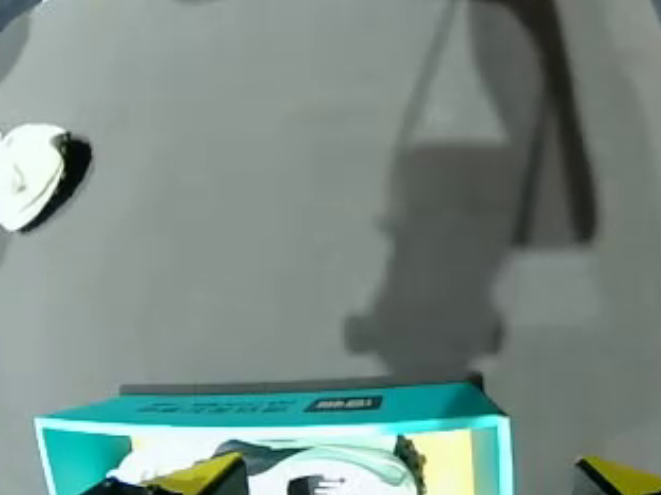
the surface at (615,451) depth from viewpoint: 13.3 in
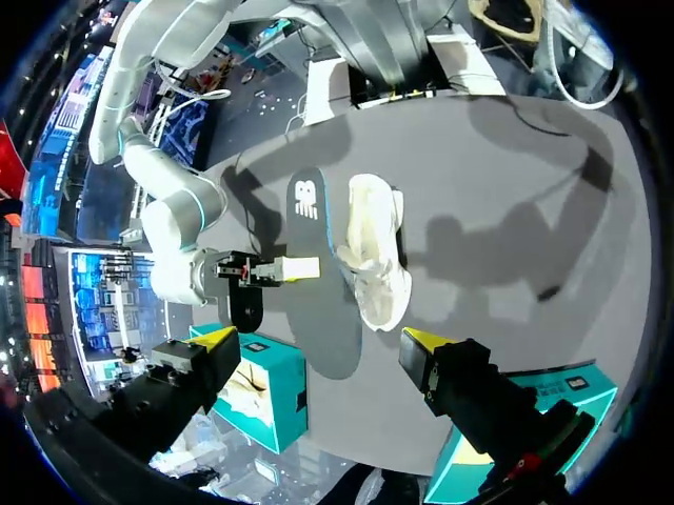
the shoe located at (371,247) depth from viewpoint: 15.3 in
